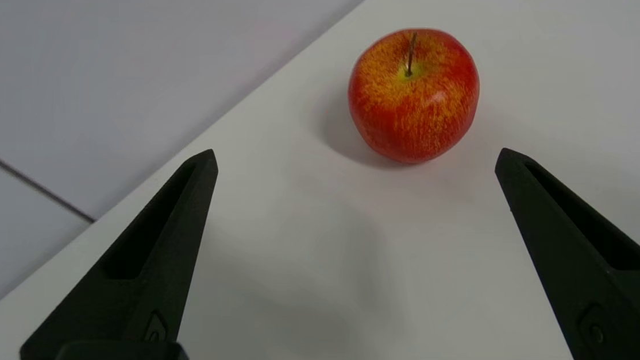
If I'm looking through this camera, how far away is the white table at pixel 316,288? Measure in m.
0.221m

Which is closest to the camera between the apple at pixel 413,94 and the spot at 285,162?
The apple at pixel 413,94

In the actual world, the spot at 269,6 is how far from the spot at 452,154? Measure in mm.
199mm

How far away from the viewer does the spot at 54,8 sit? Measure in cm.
21.4cm

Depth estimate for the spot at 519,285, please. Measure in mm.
196mm

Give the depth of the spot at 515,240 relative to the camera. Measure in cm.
20.9cm

